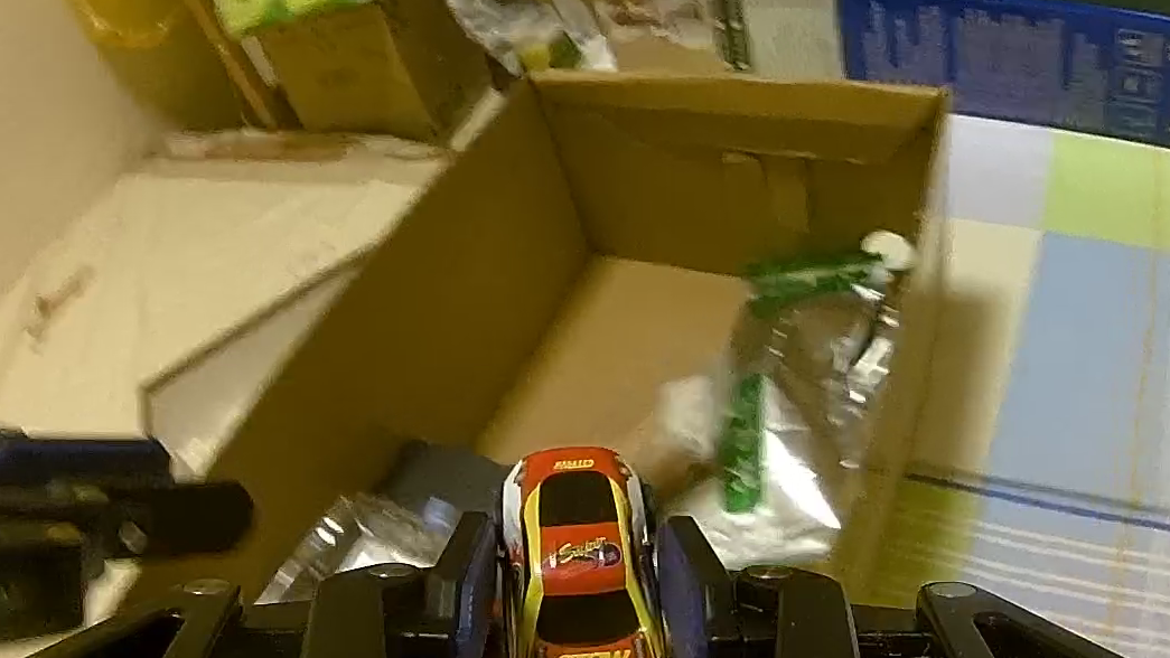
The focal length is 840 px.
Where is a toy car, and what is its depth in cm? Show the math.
Pixel: (583, 623)
Edge pixels: (504, 610), (655, 601)
Size in pixels = √((655 − 504)² + (610 − 601)²) = 151 px
Physical size ≈ 2.3 cm
Distance = focal length × physical size / size in pixels = 840 × 2.3 / 151 = 12.8 cm
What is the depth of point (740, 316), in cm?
42.9
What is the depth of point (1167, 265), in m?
0.379
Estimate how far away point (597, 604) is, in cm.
12.4
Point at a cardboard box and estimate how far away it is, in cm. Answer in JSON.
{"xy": [1044, 63], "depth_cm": 44.6}
